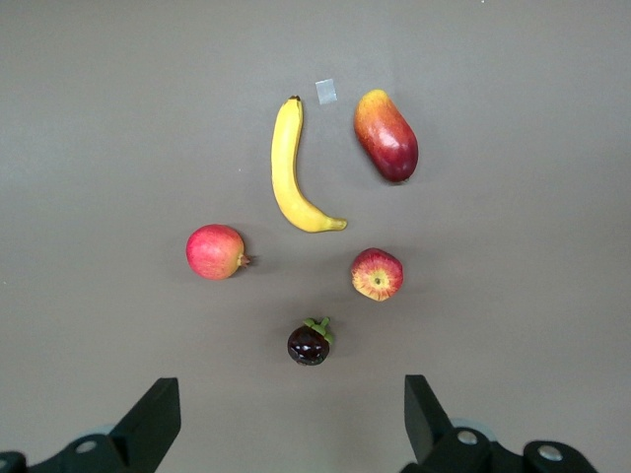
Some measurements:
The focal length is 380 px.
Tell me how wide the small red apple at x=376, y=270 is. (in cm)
7.1
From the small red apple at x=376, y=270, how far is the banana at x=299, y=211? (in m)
0.131
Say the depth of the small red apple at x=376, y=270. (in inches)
19.9
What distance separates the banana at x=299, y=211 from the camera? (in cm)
52.6
